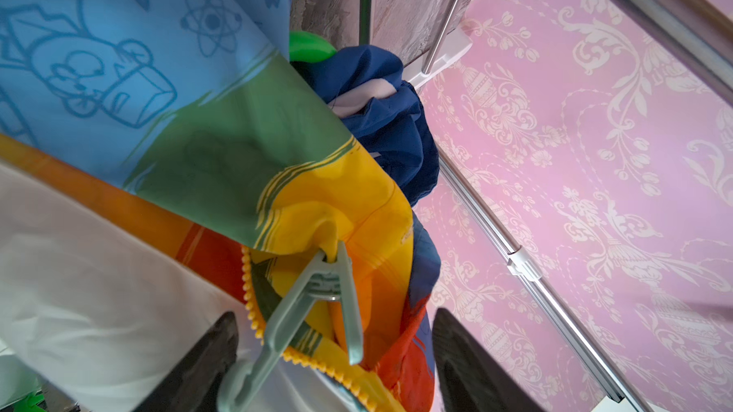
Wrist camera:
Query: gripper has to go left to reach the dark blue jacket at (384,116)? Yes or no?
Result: No.
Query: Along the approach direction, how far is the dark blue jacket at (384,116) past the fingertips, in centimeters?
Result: 14.3 centimeters.
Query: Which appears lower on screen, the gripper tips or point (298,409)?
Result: Point (298,409).
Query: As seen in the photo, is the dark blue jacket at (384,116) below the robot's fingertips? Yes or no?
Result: No.
